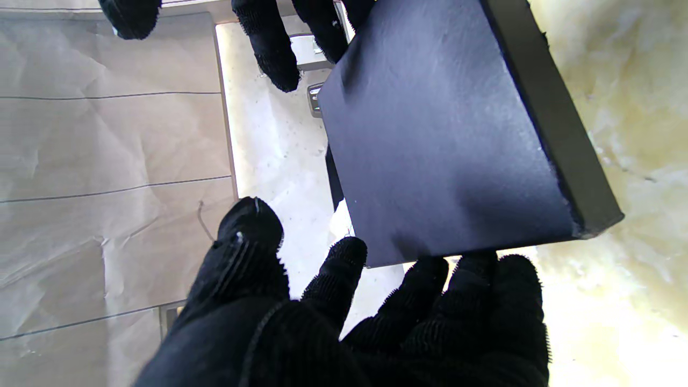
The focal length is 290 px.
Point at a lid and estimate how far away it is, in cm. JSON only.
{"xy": [445, 139], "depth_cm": 13.3}
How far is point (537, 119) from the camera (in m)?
0.100
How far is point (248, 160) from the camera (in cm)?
65.3
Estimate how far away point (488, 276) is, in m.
0.125
